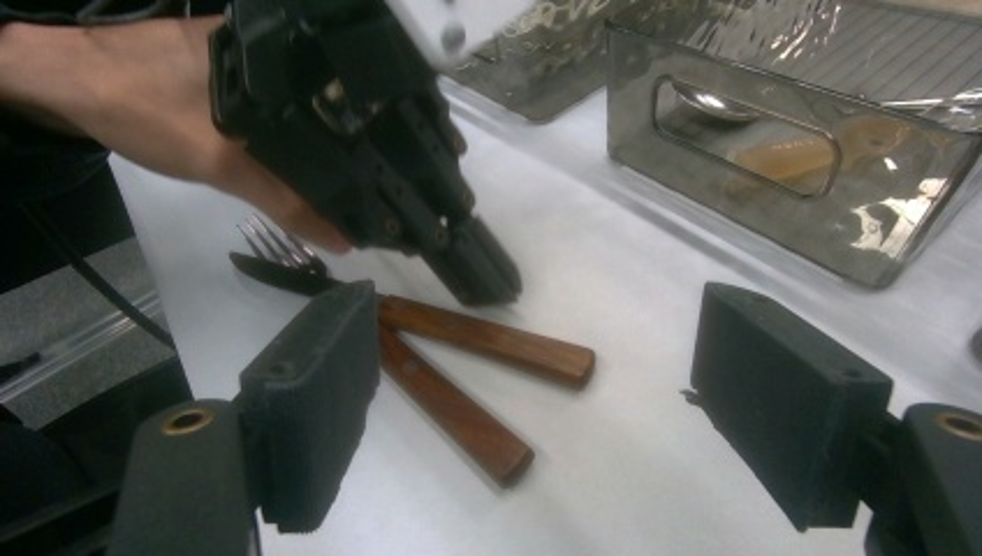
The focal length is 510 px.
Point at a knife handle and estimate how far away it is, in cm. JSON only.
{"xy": [503, 455], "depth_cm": 17.6}
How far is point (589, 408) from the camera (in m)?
0.19
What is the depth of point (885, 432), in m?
0.07
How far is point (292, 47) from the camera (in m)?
0.14
